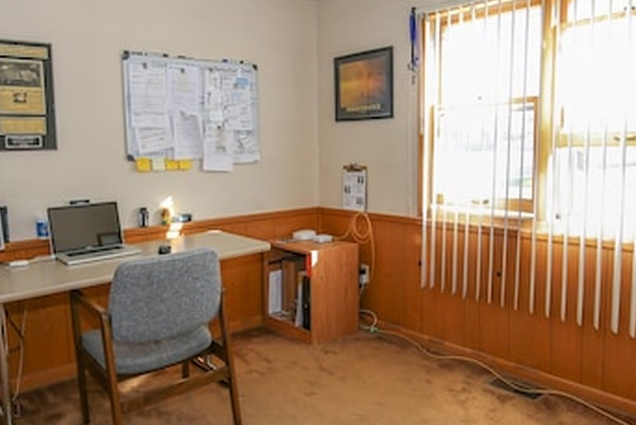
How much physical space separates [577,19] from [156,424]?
2880mm

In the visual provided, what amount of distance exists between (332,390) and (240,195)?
5.10 ft

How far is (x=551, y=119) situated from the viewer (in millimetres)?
2844

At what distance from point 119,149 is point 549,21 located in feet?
8.31

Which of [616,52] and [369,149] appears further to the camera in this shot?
[369,149]

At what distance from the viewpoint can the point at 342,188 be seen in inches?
161

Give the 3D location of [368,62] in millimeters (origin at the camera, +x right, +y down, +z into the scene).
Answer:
(350, -1060, 3768)

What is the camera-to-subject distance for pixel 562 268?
2816 mm

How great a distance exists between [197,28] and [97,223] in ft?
4.79

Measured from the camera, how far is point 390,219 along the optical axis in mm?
3745

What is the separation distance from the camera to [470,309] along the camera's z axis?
335cm

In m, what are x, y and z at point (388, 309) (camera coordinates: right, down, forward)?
(0.50, 0.68, 3.85)

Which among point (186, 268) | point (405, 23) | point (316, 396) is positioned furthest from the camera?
point (405, 23)

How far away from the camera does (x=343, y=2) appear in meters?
3.93

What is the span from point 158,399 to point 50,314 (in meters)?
1.20

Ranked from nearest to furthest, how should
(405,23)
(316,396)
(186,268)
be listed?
(186,268)
(316,396)
(405,23)

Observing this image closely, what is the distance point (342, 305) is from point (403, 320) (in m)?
0.44

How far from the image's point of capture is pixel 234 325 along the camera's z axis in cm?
391

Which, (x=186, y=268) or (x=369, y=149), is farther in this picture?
(x=369, y=149)

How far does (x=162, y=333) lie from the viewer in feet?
7.47

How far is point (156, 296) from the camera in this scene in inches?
87.1

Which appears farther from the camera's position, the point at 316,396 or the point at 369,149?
the point at 369,149

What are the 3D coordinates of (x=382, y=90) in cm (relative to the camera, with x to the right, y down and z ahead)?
(44, -85, 369)
